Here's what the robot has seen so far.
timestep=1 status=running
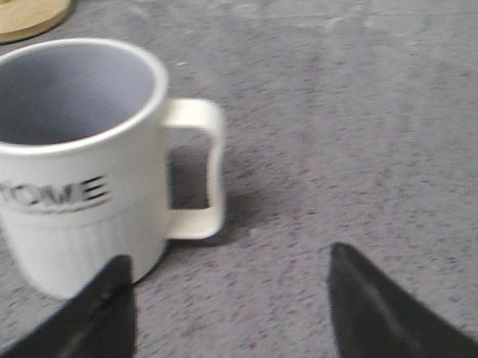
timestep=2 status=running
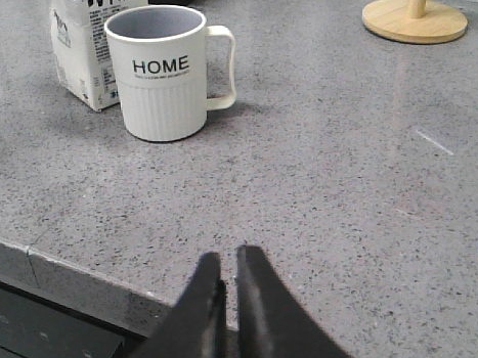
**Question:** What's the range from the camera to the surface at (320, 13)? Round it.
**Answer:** I'd say 66 cm.

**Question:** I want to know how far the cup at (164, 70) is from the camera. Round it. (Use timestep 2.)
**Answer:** Estimated at 36 cm.

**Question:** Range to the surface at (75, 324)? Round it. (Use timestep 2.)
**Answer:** Approximately 39 cm.

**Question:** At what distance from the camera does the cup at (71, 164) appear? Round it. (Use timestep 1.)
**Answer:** Around 16 cm.

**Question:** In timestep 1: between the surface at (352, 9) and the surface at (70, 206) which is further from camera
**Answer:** That would be the surface at (352, 9).

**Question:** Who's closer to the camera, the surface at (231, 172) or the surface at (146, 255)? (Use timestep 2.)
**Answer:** I'd say the surface at (146, 255).

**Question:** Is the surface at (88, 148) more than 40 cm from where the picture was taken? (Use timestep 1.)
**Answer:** No.

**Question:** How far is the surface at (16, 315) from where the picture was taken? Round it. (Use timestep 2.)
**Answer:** Depth: 42 cm.

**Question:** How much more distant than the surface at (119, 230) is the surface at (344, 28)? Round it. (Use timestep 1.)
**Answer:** Approximately 22 cm.

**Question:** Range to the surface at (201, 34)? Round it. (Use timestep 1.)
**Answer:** About 41 cm from the camera.

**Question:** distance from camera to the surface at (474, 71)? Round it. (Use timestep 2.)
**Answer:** Looks like 50 cm.

